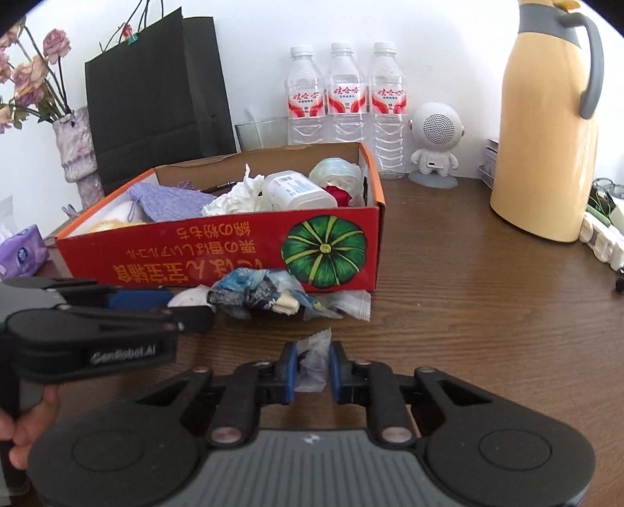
camera range to point (291, 211): 0.179 m
Distance (the black paper bag near (156, 98), the small white robot-shaped speaker near (435, 144)): 0.430 m
farthest of point (426, 342) and the black paper bag near (156, 98): The black paper bag near (156, 98)
